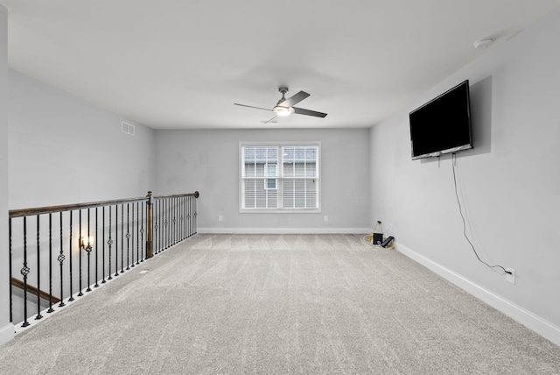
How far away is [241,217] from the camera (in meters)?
6.23

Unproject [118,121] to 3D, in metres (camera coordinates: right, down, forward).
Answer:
(-2.97, -1.21, 4.90)

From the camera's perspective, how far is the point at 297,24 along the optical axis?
2.13m

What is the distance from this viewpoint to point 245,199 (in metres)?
6.29

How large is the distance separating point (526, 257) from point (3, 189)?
4.04 meters

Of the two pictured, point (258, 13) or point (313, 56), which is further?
point (313, 56)

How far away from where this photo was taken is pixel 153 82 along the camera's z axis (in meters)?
3.36

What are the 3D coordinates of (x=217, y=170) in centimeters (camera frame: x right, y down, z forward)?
(-146, -40, 623)

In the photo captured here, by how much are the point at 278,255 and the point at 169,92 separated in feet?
9.54

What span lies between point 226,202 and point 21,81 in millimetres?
3919

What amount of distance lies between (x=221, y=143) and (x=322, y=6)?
4.61m

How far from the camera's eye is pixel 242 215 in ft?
20.5

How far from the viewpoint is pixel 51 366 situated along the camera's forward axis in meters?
1.65

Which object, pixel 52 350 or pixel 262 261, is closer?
pixel 52 350

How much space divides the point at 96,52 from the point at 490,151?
3893 mm

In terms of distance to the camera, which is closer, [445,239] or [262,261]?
[445,239]

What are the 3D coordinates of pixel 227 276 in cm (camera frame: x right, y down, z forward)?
(-65, 110, 331)

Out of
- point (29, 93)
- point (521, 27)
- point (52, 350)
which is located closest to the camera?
point (52, 350)

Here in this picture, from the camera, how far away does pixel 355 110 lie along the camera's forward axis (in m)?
4.64

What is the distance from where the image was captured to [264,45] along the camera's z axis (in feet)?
8.02

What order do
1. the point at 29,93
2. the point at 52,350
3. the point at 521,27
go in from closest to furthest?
the point at 52,350, the point at 521,27, the point at 29,93

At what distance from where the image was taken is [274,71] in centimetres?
299

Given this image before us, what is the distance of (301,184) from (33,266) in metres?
4.74
